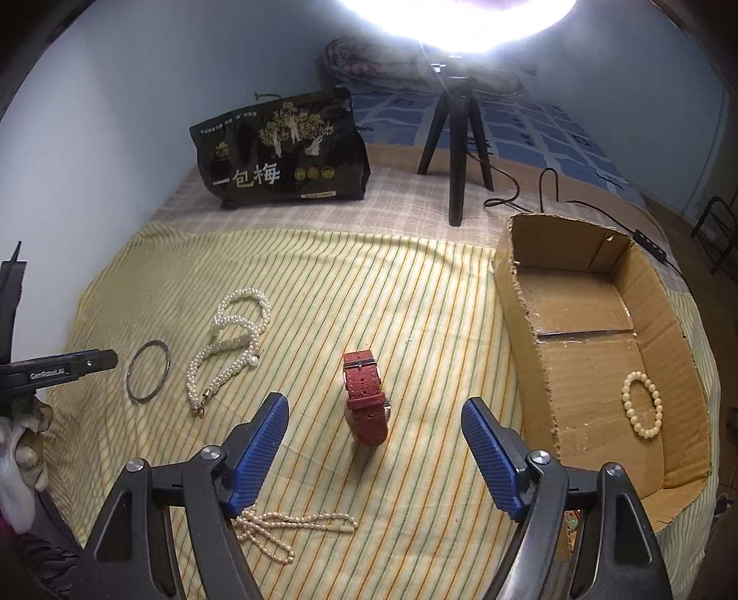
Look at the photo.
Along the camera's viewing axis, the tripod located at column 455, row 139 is 261 mm out.
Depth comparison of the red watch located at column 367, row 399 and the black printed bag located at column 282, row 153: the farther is the black printed bag.
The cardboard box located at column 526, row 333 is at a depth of 162 mm.
